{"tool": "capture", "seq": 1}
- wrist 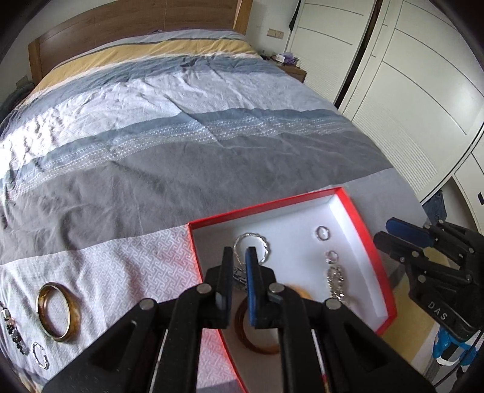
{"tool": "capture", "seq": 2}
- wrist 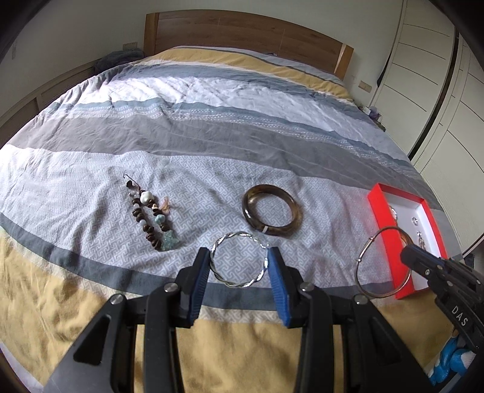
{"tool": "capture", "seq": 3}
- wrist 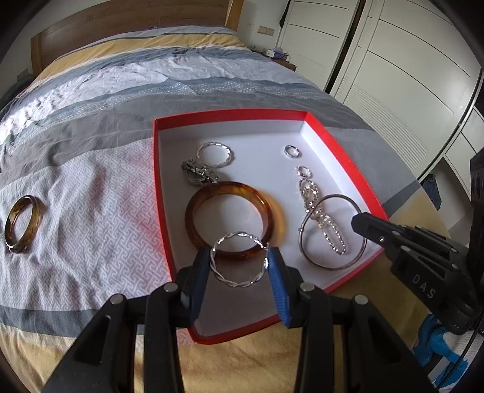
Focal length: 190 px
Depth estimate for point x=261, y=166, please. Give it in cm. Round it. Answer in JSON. {"result_cm": 21}
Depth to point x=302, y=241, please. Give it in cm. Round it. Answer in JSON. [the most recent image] {"result_cm": 16}
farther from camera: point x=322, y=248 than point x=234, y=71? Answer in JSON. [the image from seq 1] {"result": false}
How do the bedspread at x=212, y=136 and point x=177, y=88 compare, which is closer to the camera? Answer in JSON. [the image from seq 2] {"result": "bedspread at x=212, y=136"}
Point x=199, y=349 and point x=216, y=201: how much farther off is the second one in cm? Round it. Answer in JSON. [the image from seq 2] {"result_cm": 10}
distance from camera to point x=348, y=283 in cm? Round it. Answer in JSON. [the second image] {"result_cm": 19}
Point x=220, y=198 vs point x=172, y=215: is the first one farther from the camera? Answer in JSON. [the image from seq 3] {"result": true}
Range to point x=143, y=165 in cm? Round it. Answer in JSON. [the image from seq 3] {"result_cm": 18}
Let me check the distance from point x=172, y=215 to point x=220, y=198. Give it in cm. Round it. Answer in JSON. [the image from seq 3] {"result_cm": 5}
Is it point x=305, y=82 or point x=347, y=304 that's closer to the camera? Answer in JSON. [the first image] {"result": "point x=347, y=304"}
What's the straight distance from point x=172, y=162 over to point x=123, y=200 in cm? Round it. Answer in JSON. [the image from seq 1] {"result_cm": 9}
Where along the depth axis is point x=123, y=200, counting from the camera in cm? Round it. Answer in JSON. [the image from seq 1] {"result_cm": 21}
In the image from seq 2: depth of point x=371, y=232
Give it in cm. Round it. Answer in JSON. {"result_cm": 24}
